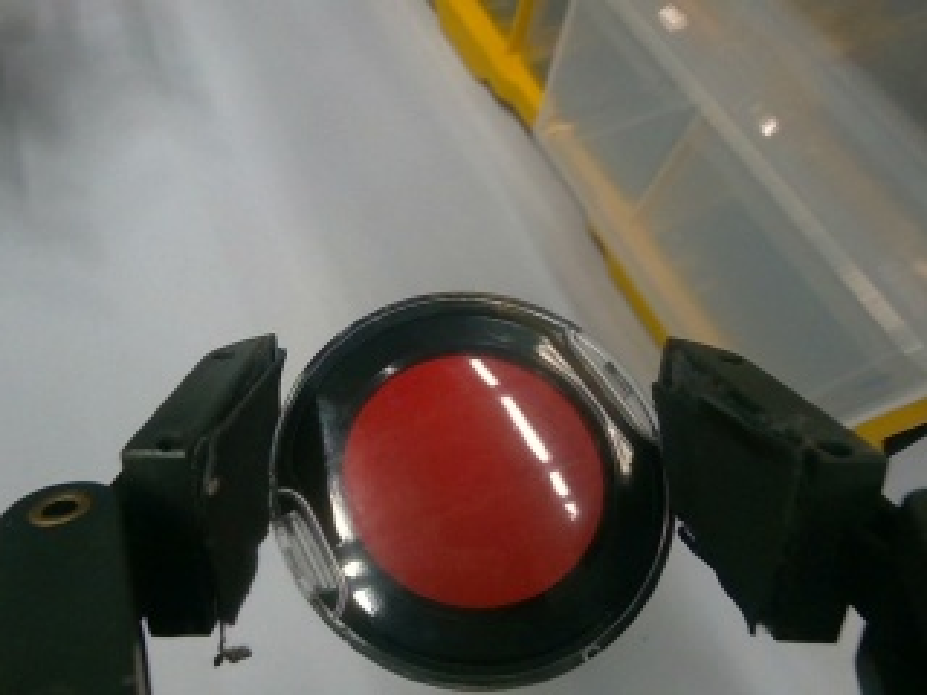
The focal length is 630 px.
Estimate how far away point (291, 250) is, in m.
0.306
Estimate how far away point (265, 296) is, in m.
0.294
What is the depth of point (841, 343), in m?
0.209
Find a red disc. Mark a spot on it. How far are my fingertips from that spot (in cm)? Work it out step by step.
Where the fingertips would meet: at (454, 395), depth ≈ 11.2 cm
Red disc: at (470, 467), depth ≈ 8.2 cm
Ahead = object depth - fingertip depth = 8.2 - 11.2 = -3.0 cm
Right of the fingertips ≈ 0.0 cm
Down from the fingertips ≈ 0.7 cm
Distance = √(ahead² + right² + down²) = √((-3.0)² + 0.0² + 0.7²) = 3.1 cm
